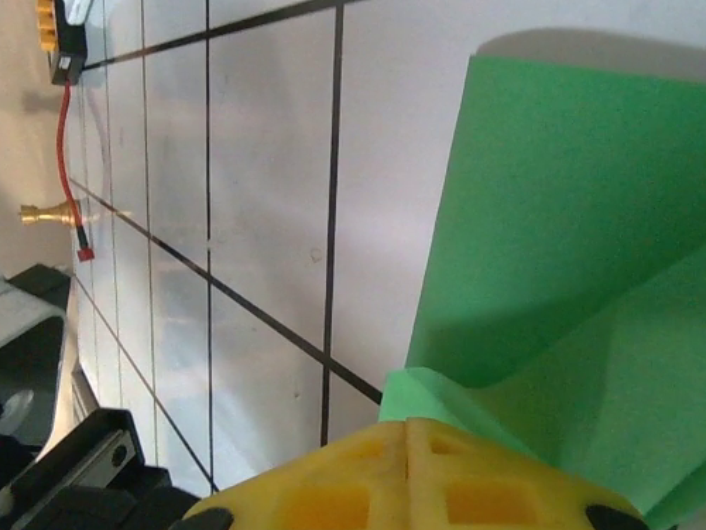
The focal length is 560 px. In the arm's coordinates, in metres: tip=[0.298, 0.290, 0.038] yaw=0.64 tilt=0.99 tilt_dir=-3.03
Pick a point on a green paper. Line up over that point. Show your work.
Green paper: pixel (630, 321)
Where the gripper would land: (510, 416)
Error right in the image ≈ 0.030 m
Error up in the image ≈ 0.023 m
Image right, in the arm's axes = (cos(yaw), sin(yaw)) = (cos(0.64), sin(0.64)) = (0.802, 0.597)
Image up, in the arm's axes = (-sin(yaw), cos(yaw)) = (-0.597, 0.802)
Move = error right · image right + error up · image up = 0.030 · (0.802, 0.597) + 0.023 · (-0.597, 0.802) = (0.010, 0.036) m
Goal = tip + move = (0.298, 0.290) + (0.010, 0.036) = (0.308, 0.326) m
Length of the move = √(0.010² + 0.036²) = 0.037 m
Already lined up (within 0.02 m)? 0.037 ≥ 0.02, so no
